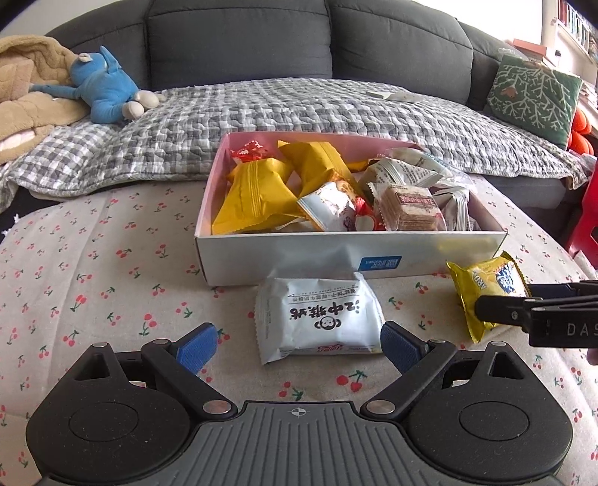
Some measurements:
Q1. Is a leftward sweep from the image centre the one that risks meeting the blue plush toy at pixel (108, 94)?
A1. Yes

Q2. If this photo were rotated 90 degrees clockwise, would the blue plush toy at pixel (108, 94) end up nearer the bottom or top?
A2. Top

Q3. If the two were slid sideways, each keeping its distance from the camera, until they overlapped in the picture, which of the blue plush toy at pixel (108, 94) or the white snack packet at pixel (317, 317) would be on top?
A3. The white snack packet

